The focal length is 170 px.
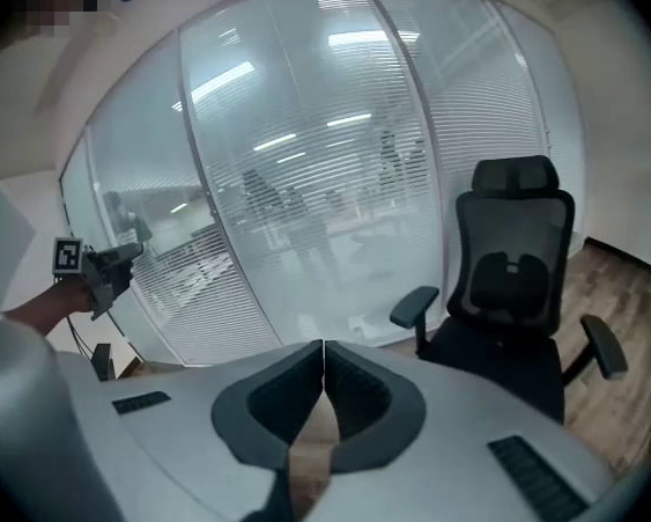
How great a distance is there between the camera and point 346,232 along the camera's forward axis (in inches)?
31.40

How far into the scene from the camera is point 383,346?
107.6 cm

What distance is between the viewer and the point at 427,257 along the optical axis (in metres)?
0.85

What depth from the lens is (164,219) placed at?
0.74 m

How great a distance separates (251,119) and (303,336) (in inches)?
46.57

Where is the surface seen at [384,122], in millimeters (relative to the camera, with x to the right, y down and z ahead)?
(258, -596, 605)

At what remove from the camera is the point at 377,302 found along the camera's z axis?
947 millimetres

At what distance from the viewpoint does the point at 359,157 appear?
0.67 m

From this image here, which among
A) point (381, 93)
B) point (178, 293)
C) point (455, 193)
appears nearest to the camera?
point (381, 93)

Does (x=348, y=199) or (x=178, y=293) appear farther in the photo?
(x=178, y=293)

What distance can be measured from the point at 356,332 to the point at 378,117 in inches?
44.87

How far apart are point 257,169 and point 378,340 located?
119.1cm

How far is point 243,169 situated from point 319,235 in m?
0.47

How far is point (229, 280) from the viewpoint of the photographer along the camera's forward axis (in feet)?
2.88

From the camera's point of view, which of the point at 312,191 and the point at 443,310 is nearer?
the point at 312,191

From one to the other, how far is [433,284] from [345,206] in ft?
2.19

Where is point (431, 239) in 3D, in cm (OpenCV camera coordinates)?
(54.3, -10.7, 80.7)

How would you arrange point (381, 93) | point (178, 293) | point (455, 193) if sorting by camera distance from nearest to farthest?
point (381, 93) → point (455, 193) → point (178, 293)

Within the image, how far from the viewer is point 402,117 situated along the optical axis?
0.59 m

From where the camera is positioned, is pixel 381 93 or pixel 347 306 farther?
pixel 347 306

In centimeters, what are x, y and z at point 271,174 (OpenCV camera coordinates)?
(-24.1, -38.2, 69.8)

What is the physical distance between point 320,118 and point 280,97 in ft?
0.68

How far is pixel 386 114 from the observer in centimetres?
58.9
